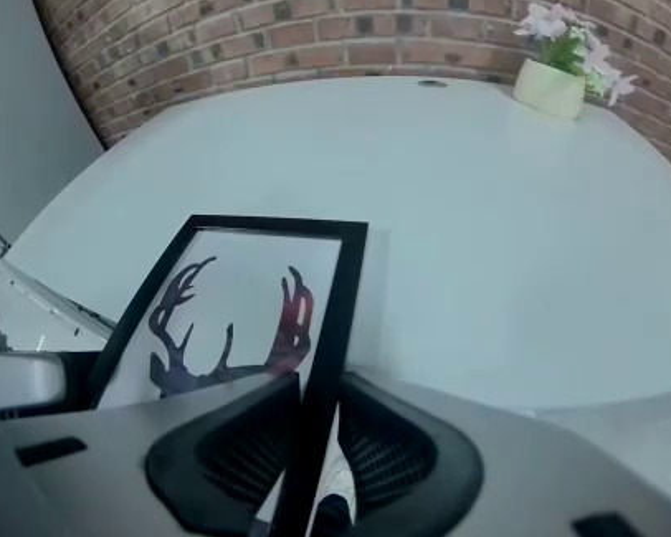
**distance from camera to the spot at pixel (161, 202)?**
Around 24.7 centimetres.

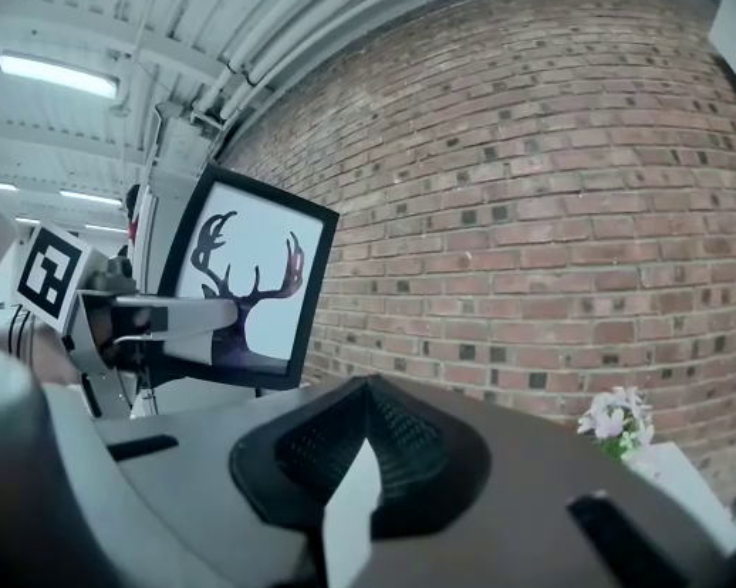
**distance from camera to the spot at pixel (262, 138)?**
Around 123.8 centimetres.

